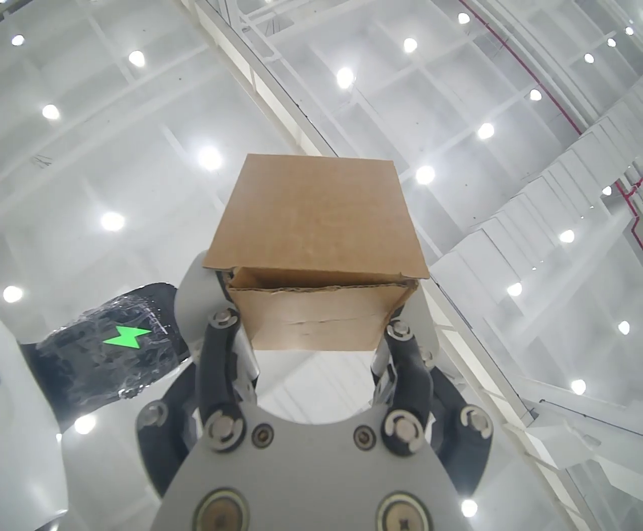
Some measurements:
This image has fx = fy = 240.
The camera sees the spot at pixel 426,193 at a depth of 430 centimetres.
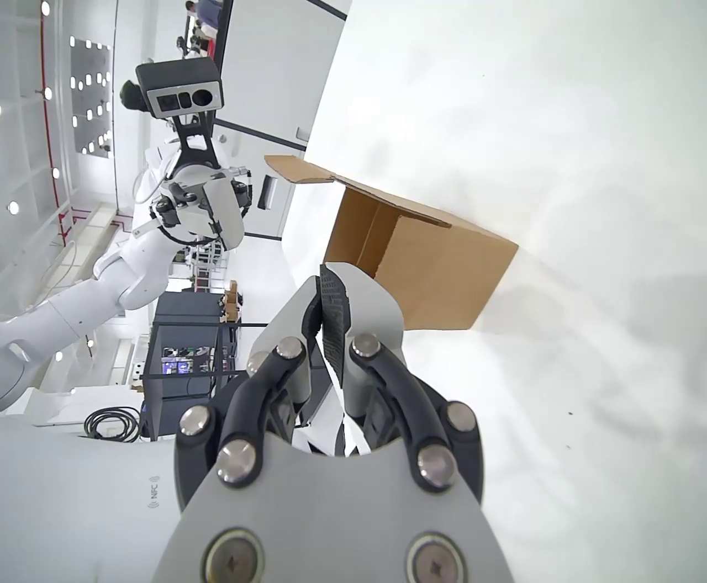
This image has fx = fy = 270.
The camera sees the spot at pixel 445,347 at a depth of 25 centimetres.
